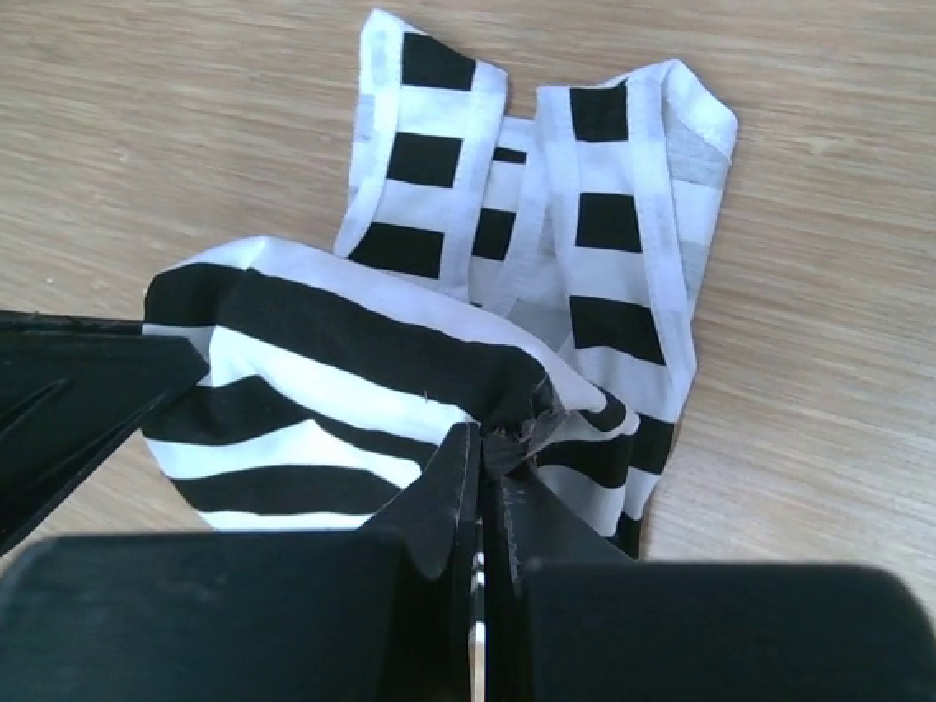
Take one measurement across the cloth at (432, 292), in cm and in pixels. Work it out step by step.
Real span ≈ 16.4 cm
Edge pixels: (203, 253), (690, 336)
Span in the image = √((690 − 203)² + (336 − 253)²) = 494 px
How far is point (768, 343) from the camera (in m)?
0.23
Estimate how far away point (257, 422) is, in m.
0.20
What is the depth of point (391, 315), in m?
0.17
